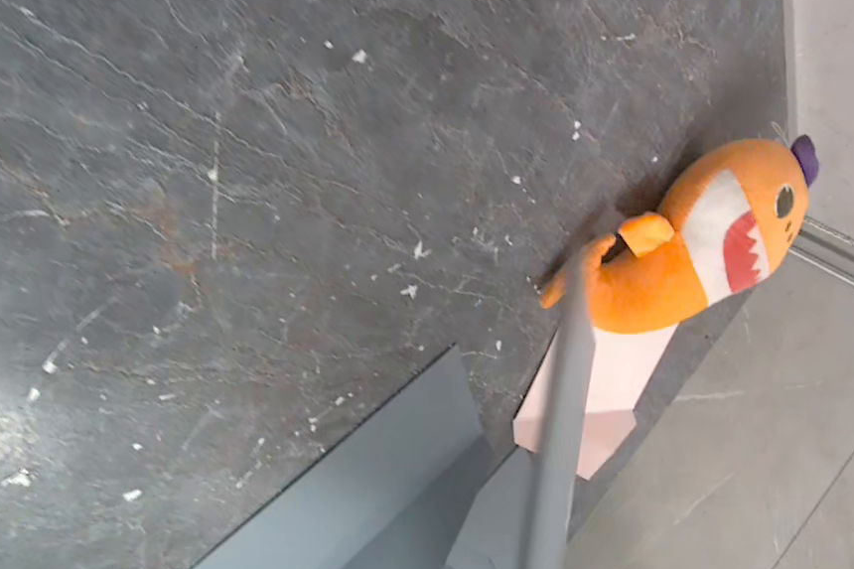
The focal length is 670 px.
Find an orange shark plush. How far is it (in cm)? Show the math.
Position in the image: (708, 245)
Edge pixels: (675, 179), (732, 293)
Span in pixels = √((732 - 675)² + (293 - 179)²) = 127 px
Actual span ≈ 9.1 cm
Depth = focal length × actual span / span in pixels = 670 × 9.1 / 127 = 48.0 cm
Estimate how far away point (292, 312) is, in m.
0.331
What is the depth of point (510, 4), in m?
0.333
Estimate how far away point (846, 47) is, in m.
0.572
